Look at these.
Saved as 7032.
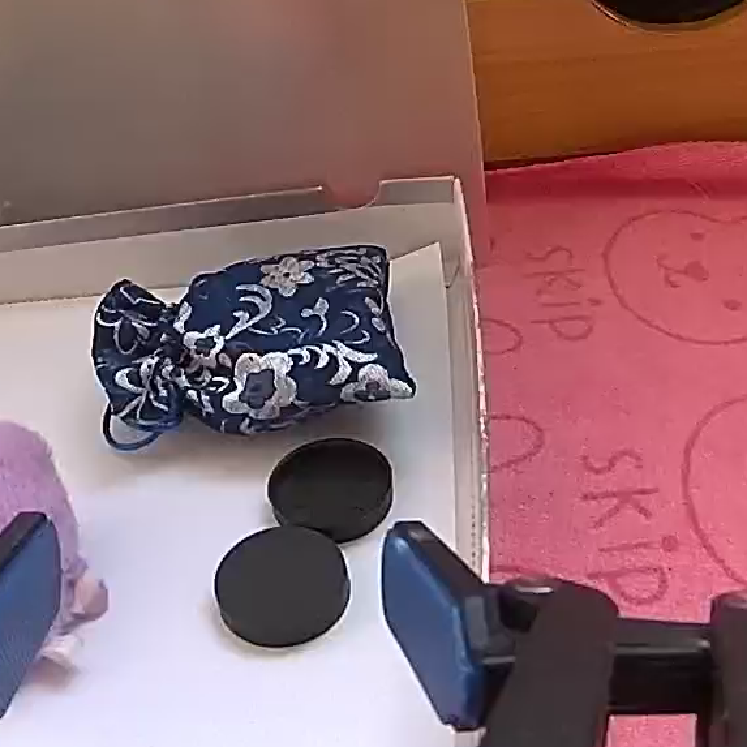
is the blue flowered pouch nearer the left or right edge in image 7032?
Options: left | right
left
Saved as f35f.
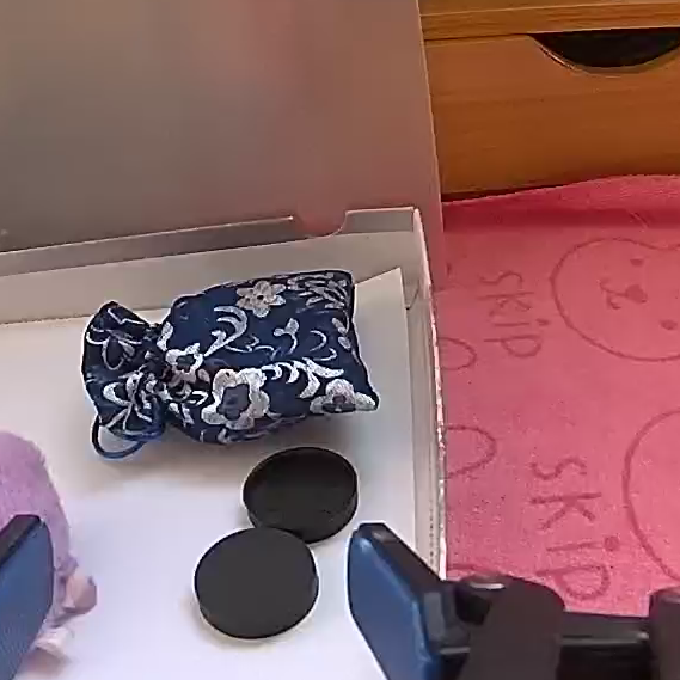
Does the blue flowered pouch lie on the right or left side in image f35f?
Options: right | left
left
